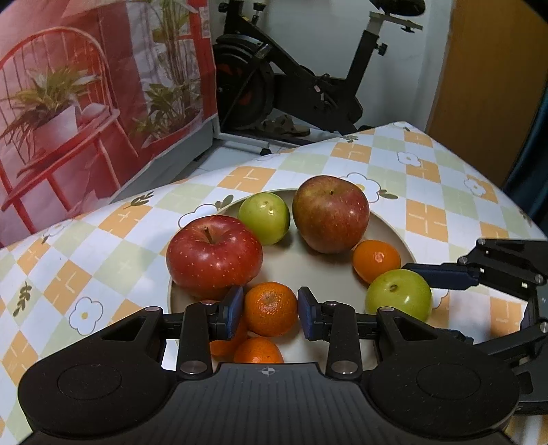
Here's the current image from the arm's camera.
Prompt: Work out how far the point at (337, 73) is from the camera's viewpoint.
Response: Roughly 1.059 m from the viewpoint.

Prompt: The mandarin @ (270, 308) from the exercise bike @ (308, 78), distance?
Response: About 0.871 m, straight-line.

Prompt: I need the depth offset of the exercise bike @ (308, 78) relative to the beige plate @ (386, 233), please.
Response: About 0.568 m further away.

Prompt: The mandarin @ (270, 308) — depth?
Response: Close to 0.147 m.

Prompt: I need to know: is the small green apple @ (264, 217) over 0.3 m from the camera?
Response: No.

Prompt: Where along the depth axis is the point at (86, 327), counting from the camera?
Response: Somewhere near 0.179 m.

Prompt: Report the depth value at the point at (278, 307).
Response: Close to 0.148 m.

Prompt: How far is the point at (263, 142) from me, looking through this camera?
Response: Roughly 1.155 m from the viewpoint.

